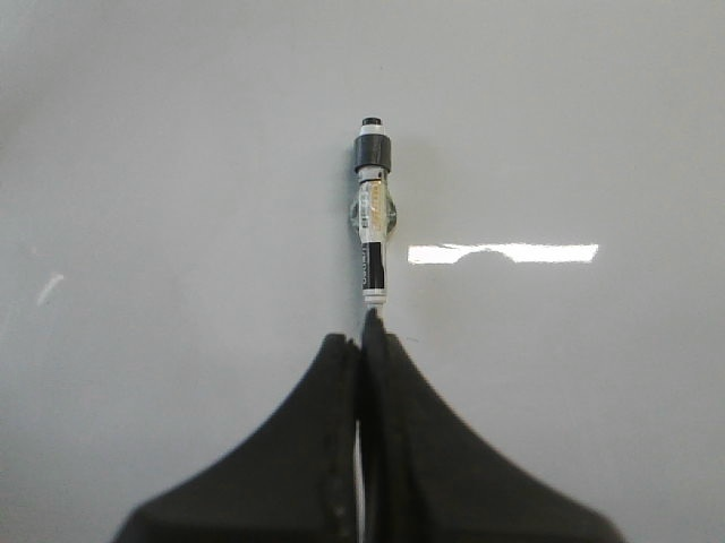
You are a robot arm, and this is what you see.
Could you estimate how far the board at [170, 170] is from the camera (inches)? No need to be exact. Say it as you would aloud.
Fifteen inches.

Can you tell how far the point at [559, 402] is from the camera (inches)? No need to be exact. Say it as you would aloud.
Fourteen inches.

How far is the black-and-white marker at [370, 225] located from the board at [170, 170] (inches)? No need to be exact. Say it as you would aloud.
Six inches.

